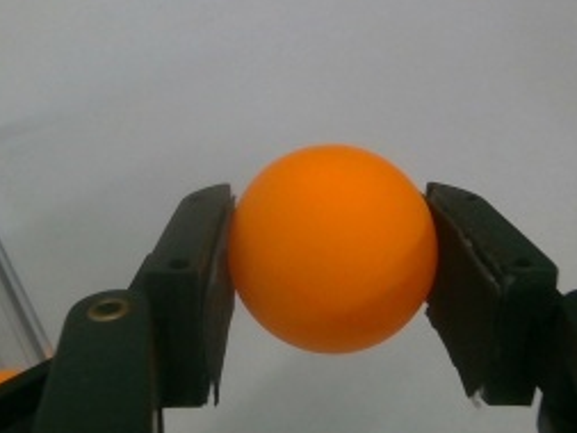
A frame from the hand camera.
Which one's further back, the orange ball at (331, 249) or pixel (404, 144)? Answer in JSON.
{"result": "pixel (404, 144)"}
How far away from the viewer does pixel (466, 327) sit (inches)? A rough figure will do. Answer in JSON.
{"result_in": 3}
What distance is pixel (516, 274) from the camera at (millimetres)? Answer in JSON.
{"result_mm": 69}
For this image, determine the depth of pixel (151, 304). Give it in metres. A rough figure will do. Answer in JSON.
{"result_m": 0.07}
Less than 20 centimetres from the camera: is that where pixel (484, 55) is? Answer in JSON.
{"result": false}
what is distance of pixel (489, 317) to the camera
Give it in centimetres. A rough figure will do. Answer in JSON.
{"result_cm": 7}
